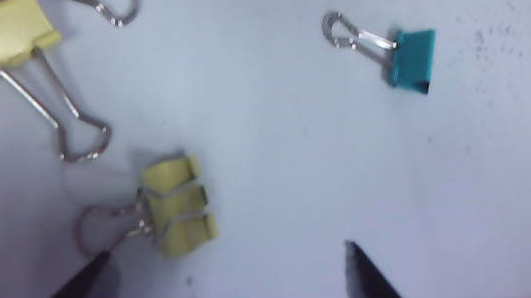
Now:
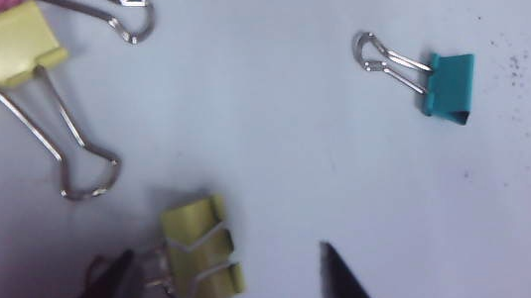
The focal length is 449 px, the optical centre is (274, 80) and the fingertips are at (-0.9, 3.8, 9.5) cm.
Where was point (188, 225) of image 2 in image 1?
[165, 178]
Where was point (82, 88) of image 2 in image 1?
[75, 66]
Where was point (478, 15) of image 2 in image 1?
out of view
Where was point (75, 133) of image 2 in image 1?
[70, 104]
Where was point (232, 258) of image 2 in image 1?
[206, 210]
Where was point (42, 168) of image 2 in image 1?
[41, 135]
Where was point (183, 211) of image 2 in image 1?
[161, 167]
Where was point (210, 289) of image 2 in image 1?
[185, 232]
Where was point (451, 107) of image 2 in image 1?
[413, 78]
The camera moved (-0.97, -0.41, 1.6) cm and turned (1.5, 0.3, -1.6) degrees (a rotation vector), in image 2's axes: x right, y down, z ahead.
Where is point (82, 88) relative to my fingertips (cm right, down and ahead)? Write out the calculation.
Same point in image 1: (75, 66)
Lens distortion: small
Without the rotation = (75, 66) rotated by (-1.5, -0.3, 1.6) degrees = (73, 72)
Shift in y = 72 - 88 = -16 px
Pixels from centre = 72 - 80 = -8 px
Depth = (focal length * move down - pixels from centre * move ahead) / shift = (449 * (-0.41) - (-8) * 1.6) / (-16) = (-184.09 - (-12.8)) / (-16) = -171.29 / (-16) = 10.7 cm
Right of the camera = (x - centre x) * depth / focal length = (82 - 274) * 10.7 / 449 = -4.6 cm
Down from the camera = (y - centre y) * depth / focal length = (88 - 80) * 10.7 / 449 = 0.2 cm
From the fingertips = (right, down, depth) - fingertips = (-4.6, 0.2, 10.7) - (-0.9, 3.8, 9.5) = (-3.7, -3.6, 1.2) cm
If I closed now, would that point be between the fingertips? no
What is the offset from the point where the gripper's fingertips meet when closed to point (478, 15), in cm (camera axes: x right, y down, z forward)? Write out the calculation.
Same point in image 1: out of view, so can't triangulate
Estimated depth ~ 20.2 cm
Right of the camera = (x - centre x) * depth / focal length = (478 - 274) * 20.2 / 449 = 9.2 cm
Down from the camera = (y - centre y) * depth / focal length = (15 - 80) * 20.2 / 449 = -2.9 cm
From the fingertips = (right, down, depth) - fingertips = (9.2, -2.9, 20.2) - (-0.9, 3.8, 9.5) = (10.1, -6.7, 10.7) cm
If I closed now, would that point be between the fingertips? no
